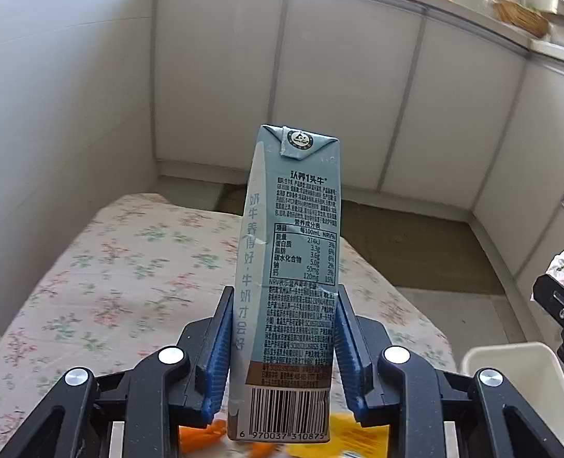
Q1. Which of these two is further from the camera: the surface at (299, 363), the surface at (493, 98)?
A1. surface at (493, 98)

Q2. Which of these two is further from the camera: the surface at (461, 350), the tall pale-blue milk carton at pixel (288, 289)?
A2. surface at (461, 350)

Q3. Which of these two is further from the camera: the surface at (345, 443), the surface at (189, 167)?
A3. surface at (189, 167)

